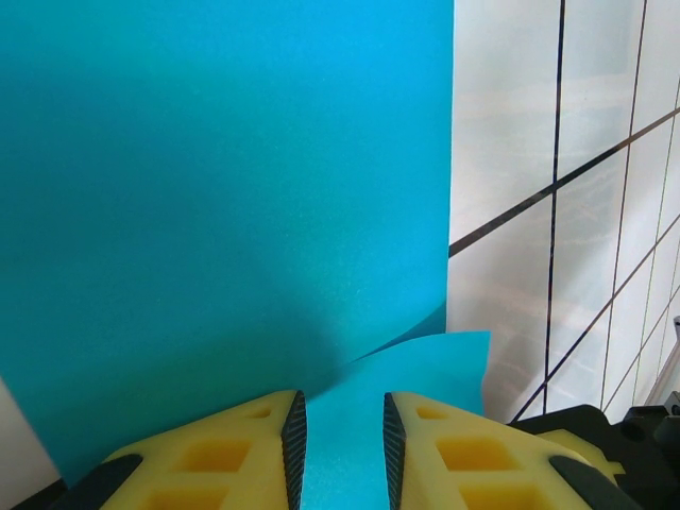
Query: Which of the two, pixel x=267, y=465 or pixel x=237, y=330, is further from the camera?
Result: Pixel x=237, y=330.
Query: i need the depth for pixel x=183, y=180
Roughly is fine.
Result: 69 millimeters.
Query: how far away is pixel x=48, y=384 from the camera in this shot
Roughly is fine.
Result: 61 millimeters.
